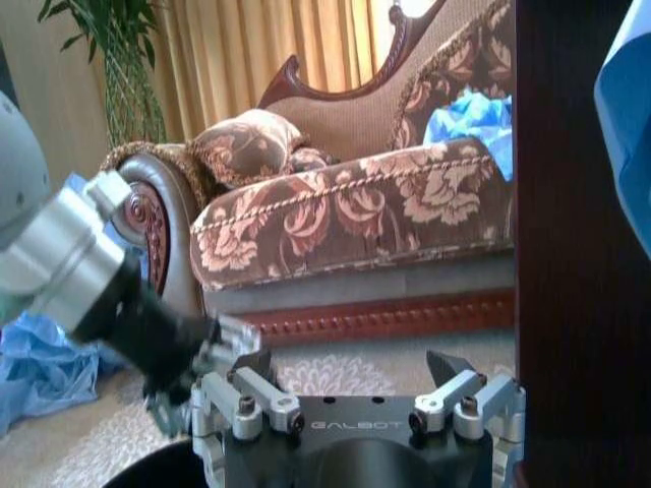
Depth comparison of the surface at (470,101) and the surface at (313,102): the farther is the surface at (313,102).
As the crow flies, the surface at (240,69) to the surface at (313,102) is 1.12 metres.
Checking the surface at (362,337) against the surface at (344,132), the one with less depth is the surface at (362,337).
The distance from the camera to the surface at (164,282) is 1.11 metres.
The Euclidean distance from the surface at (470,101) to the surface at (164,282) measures 1.20 metres.
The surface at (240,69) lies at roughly 2.58 metres from the camera.
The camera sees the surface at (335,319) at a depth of 1.02 metres.
